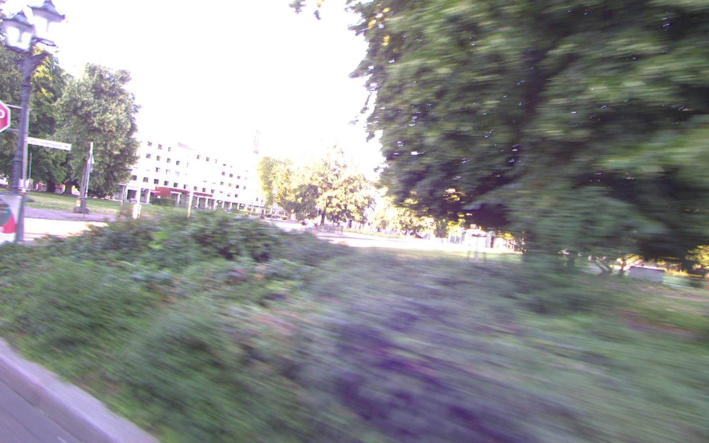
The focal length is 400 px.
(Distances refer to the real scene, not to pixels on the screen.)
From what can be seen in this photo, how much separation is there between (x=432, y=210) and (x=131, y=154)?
22.8 meters

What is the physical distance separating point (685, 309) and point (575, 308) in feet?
30.9

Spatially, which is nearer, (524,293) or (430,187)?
(524,293)

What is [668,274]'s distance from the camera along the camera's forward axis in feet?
14.1

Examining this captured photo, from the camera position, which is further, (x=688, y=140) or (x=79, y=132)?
(x=79, y=132)

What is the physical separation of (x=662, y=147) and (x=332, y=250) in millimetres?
4234

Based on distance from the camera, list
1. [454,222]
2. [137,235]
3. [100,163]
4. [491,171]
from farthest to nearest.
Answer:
[100,163], [454,222], [491,171], [137,235]

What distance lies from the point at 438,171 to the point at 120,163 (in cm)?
2512

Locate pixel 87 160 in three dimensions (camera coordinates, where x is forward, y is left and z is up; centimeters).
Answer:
(2485, 1690, 372)

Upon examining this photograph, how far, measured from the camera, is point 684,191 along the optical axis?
14.8ft

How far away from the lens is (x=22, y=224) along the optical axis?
6265mm

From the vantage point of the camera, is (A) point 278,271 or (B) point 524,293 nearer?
(B) point 524,293

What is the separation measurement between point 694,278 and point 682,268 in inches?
5.8

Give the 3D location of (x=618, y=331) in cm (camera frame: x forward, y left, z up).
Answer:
(327, -218, -88)

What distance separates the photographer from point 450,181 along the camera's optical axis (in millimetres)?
7369

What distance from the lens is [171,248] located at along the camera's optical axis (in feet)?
18.7

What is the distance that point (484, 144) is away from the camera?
518 cm

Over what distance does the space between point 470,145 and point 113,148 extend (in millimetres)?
26020

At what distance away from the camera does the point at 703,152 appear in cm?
328

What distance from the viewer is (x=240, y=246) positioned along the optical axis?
5957 mm

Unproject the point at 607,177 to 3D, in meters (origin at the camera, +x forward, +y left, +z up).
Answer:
(4.55, -2.88, 0.48)

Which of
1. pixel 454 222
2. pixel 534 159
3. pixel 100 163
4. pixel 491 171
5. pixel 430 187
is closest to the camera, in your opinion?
pixel 534 159

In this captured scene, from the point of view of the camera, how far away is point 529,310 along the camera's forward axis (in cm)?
357
